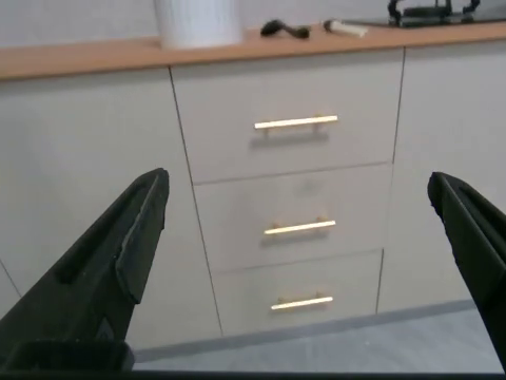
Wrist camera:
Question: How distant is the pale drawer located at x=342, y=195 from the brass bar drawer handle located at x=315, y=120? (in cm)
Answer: 18.8 cm

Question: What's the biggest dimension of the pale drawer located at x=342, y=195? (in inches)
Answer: 16.2 in

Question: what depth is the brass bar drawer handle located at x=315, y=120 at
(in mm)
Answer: 645 mm

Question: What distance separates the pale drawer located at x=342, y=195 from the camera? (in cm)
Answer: 74.8 cm

